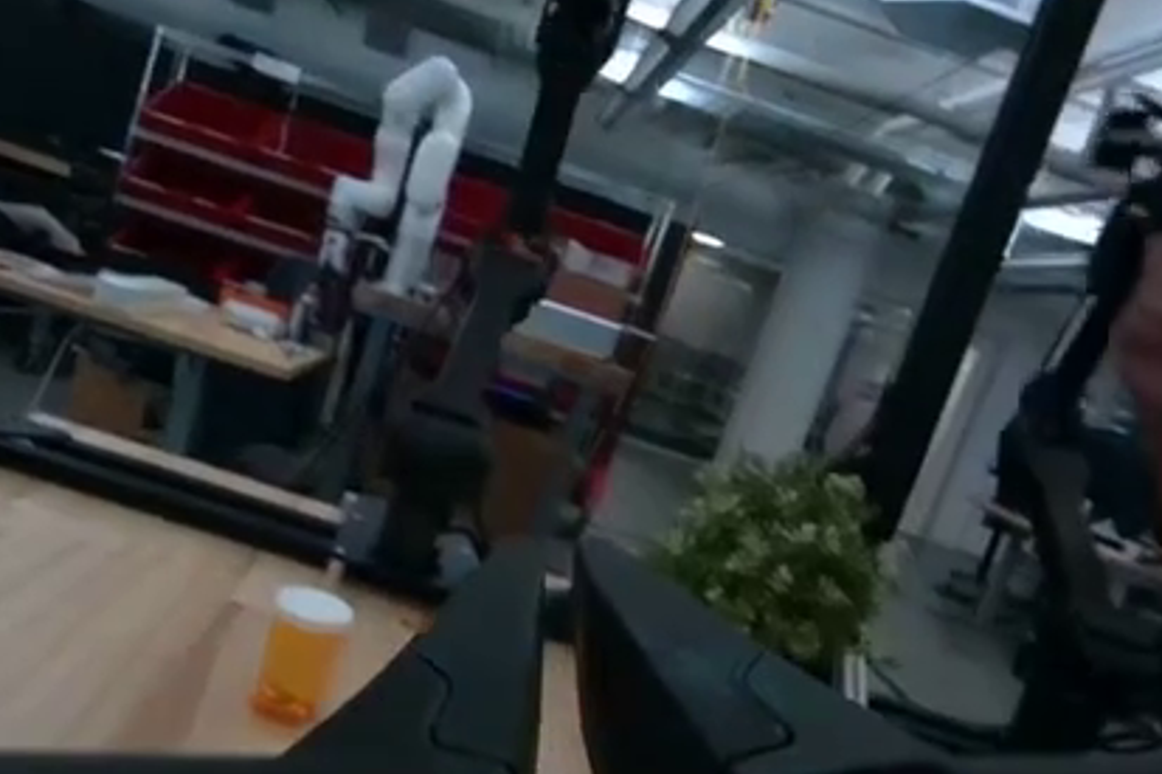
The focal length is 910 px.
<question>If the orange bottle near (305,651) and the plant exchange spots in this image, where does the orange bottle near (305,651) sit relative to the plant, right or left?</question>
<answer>right</answer>
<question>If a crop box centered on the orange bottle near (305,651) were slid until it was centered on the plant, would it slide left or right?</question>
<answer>right</answer>
